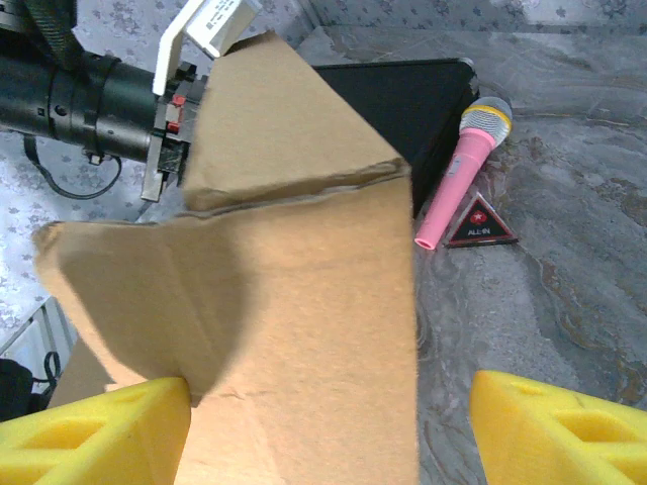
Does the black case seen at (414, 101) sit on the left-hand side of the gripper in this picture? Nope
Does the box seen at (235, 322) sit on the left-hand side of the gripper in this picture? Yep
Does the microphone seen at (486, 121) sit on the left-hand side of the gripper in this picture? Nope
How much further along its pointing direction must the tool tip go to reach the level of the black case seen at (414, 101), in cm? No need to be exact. Approx. 39 centimeters.
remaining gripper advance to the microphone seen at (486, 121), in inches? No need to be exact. Estimated 14 inches.
